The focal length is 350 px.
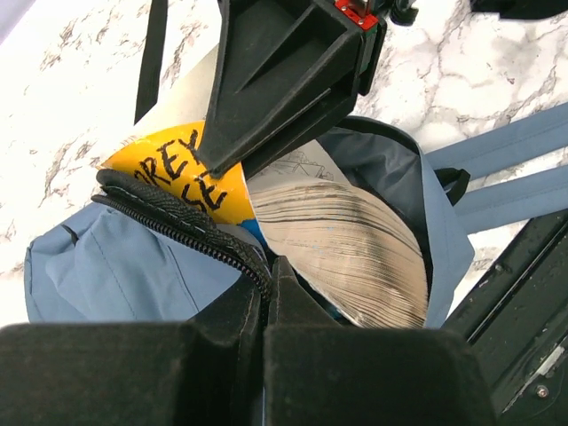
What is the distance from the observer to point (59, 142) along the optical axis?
0.48 meters

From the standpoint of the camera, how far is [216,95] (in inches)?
5.84

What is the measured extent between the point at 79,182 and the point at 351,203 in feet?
1.37

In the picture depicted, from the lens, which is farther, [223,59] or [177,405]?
[223,59]

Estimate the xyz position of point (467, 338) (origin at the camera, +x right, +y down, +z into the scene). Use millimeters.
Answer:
(198, 133, 377)

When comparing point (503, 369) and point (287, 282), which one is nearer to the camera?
point (287, 282)

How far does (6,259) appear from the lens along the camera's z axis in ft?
1.55

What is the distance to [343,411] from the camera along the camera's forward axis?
0.096 ft

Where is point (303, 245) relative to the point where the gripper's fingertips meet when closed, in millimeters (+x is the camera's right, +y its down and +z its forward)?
(15, -4, 30)

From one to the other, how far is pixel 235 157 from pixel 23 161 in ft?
1.60

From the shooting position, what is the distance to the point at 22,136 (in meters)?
0.49

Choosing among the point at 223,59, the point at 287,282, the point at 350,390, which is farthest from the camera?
the point at 223,59

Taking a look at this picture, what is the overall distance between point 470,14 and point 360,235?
374 mm

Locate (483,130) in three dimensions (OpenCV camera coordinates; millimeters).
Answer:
(224, -99, 392)

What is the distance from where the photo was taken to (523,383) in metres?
0.36

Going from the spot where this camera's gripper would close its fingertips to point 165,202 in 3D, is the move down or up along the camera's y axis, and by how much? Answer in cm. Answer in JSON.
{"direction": "up", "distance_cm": 2.4}

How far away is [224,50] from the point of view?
151 mm

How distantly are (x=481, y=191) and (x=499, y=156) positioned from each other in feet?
0.14

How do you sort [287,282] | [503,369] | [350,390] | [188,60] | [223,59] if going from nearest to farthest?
[350,390] < [287,282] < [223,59] < [503,369] < [188,60]

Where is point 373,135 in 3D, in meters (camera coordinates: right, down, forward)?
(0.087, -0.082, 0.349)

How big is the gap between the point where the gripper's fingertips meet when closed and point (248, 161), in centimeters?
4.8

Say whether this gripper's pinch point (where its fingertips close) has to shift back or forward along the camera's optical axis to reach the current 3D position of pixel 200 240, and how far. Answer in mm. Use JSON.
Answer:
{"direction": "back", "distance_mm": 22}

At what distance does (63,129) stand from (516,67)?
583mm

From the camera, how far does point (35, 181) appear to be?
479 mm

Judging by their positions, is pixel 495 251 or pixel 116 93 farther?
pixel 116 93

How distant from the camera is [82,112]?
1.566ft

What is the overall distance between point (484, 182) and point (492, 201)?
22 mm
